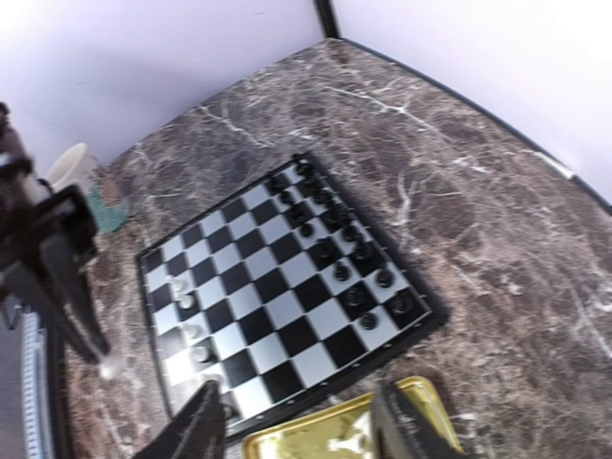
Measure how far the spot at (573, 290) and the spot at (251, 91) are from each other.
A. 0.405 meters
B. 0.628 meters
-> B
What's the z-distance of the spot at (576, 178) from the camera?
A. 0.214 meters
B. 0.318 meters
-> B
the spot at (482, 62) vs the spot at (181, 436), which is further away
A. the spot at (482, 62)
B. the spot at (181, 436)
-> A
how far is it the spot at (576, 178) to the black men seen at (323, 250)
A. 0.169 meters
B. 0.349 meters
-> B
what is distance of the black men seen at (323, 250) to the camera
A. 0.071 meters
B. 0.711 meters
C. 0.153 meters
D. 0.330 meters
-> D
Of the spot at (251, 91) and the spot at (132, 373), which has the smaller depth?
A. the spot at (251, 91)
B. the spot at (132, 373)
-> B
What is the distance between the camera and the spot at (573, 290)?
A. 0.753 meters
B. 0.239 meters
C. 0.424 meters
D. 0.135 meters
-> B
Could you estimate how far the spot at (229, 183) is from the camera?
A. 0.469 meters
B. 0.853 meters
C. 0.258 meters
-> A
